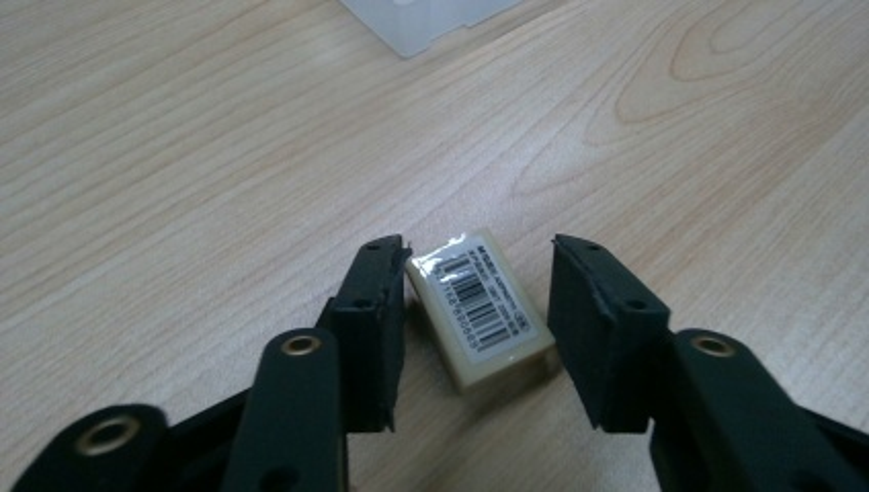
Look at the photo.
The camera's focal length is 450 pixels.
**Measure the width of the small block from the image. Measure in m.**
0.02 m.

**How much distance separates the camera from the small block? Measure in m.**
0.09 m.

